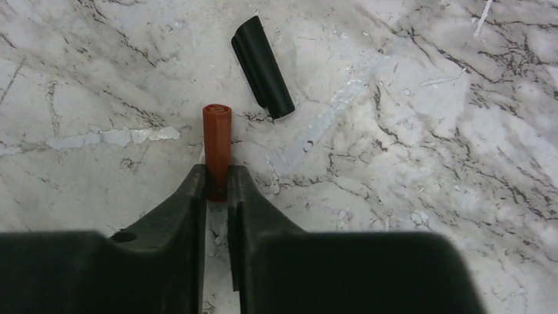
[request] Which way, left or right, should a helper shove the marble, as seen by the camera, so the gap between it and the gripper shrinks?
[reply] right
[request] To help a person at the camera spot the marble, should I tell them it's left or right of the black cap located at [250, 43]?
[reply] left
